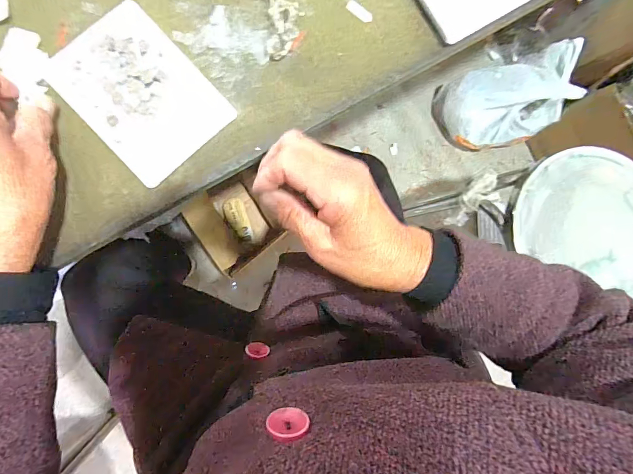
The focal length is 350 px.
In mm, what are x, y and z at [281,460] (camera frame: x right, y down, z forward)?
(-19, 118, 177)

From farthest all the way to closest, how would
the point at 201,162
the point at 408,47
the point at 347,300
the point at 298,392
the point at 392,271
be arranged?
1. the point at 347,300
2. the point at 408,47
3. the point at 201,162
4. the point at 392,271
5. the point at 298,392

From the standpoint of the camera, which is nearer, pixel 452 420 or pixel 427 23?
pixel 452 420

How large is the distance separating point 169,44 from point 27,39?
110 millimetres

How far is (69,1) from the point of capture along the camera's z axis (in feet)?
0.915

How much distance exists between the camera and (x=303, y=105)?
31.0cm

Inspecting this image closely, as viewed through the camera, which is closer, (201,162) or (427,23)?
(201,162)

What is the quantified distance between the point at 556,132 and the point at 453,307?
1087mm

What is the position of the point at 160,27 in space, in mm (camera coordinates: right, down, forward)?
(-132, -175, 290)

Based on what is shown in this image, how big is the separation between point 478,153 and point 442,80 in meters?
0.246

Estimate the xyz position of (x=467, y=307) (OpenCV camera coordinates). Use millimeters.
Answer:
(113, 54, 267)

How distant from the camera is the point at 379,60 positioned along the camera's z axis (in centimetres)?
32.4

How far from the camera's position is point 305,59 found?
12.28 inches

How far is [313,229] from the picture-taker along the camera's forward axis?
245 millimetres

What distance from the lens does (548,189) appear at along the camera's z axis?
2.075ft

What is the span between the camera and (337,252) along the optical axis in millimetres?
242

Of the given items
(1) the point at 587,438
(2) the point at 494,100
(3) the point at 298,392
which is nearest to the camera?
(1) the point at 587,438

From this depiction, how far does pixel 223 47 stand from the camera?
301mm

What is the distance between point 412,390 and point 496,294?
119 millimetres

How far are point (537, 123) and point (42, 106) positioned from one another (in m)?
1.082

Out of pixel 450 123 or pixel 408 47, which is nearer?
pixel 408 47

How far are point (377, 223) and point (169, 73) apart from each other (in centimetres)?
21.1

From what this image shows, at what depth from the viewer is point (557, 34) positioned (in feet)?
3.296
